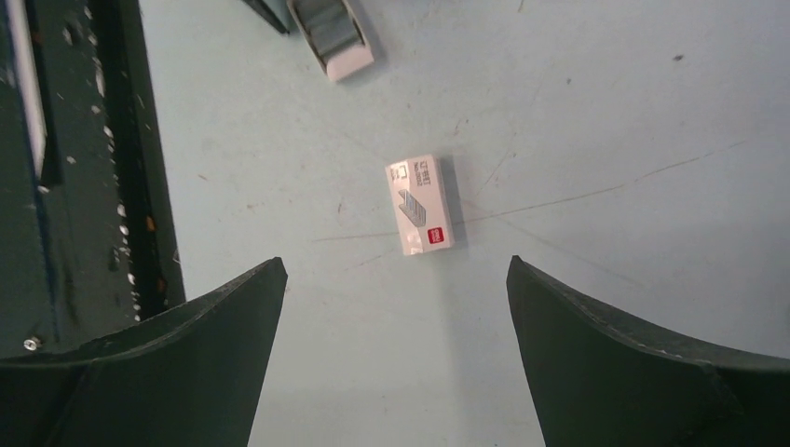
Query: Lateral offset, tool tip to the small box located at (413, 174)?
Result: 1.0 centimeters right
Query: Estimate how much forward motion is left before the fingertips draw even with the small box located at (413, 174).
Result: 8.3 centimeters
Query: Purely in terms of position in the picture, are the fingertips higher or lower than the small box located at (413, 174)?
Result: lower
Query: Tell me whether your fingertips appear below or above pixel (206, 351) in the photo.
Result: above
